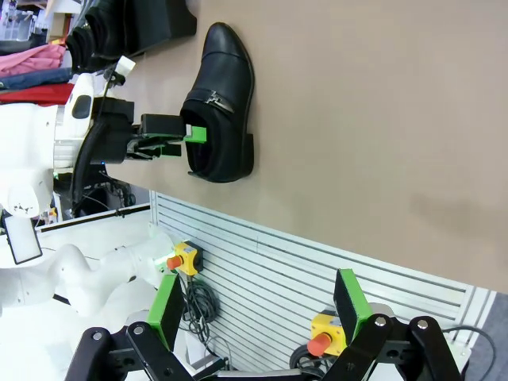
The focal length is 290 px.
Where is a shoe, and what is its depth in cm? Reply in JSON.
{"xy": [218, 95], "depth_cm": 40.4}
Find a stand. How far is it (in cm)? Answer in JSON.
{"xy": [155, 19], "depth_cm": 47.6}
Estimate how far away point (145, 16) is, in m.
0.490
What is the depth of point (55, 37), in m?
4.514
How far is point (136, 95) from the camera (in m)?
0.703
